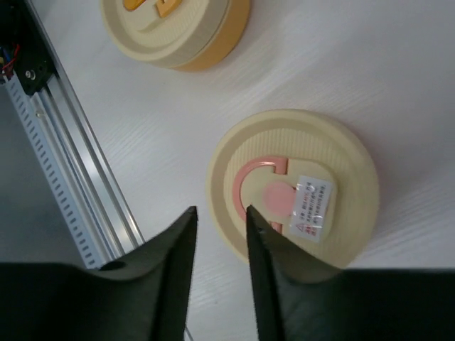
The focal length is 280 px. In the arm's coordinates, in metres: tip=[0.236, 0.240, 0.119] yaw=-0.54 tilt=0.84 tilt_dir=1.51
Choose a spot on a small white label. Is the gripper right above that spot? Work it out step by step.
Small white label: pixel (313, 191)
Spot straight below the gripper: (253, 192)
Offset right in the image ~ 0.041 m
Offset up in the image ~ 0.006 m
Image right, in the arm's axes = (cos(yaw), sin(yaw)) = (cos(-0.54), sin(-0.54)) = (0.858, -0.514)
Image up, in the arm's axes = (-sin(yaw), cos(yaw)) = (0.514, 0.858)
Move = offset right * image right + offset up * image up = 0.041 * (0.858, -0.514) + 0.006 * (0.514, 0.858) = (0.038, -0.016) m
Target = tip + move = (0.236, 0.240) + (0.038, -0.016) = (0.274, 0.224) m
Length of the move = sqrt(0.038**2 + (-0.016)**2) = 0.041 m
Lined up (within 0.02 m)? 0.041 >= 0.02, so no
